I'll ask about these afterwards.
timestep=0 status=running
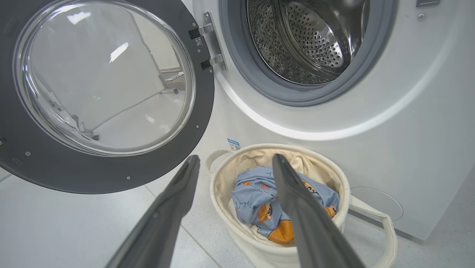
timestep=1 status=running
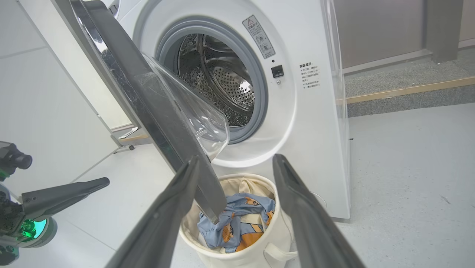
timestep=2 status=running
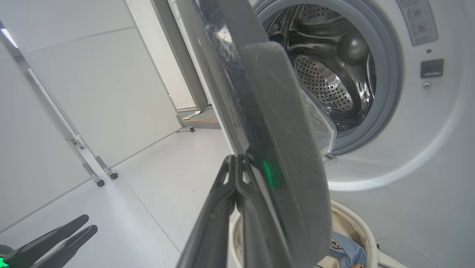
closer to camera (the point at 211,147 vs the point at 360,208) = The point at 360,208
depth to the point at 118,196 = 53.0 inches
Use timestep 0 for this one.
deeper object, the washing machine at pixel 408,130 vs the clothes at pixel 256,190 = The clothes
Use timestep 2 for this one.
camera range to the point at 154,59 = 86.5 inches
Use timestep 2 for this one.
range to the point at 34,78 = 55.9 inches
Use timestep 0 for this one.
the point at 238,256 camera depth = 19.4 inches
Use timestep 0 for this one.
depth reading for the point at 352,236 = 17.7 inches
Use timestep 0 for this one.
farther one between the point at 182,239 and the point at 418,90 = The point at 182,239
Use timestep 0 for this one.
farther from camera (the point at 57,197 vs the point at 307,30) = The point at 57,197
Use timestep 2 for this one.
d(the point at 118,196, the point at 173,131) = 40.7 inches
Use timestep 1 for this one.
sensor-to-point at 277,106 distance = 16.9 inches
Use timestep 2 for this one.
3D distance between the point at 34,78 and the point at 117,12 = 36.9 inches
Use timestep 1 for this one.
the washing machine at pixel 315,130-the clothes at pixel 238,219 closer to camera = The washing machine
